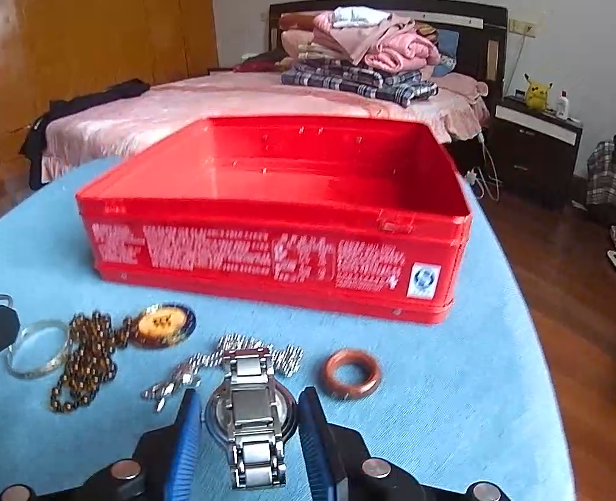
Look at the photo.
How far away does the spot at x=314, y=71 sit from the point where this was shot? 1.46 m.
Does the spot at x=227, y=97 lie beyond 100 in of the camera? No.
